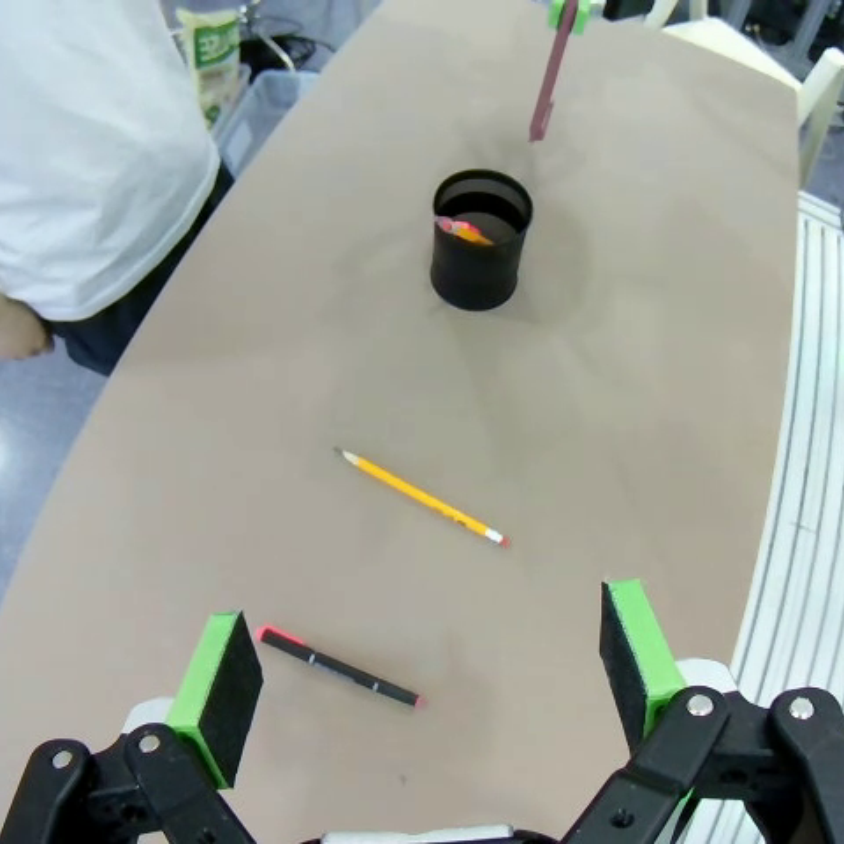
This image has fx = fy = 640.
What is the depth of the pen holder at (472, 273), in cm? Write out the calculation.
Physical size ≈ 12.5 cm
Edge pixels: (479, 310), (483, 171)
Size in pixels = √((483 - 479)² + (310 - 171)²) = 139 px
Distance from the camera = focal length · physical size / size in pixels = 640 · 12.5 / 139 = 57.6 cm
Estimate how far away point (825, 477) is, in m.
0.656
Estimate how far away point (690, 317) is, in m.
0.575
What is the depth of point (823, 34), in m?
2.005
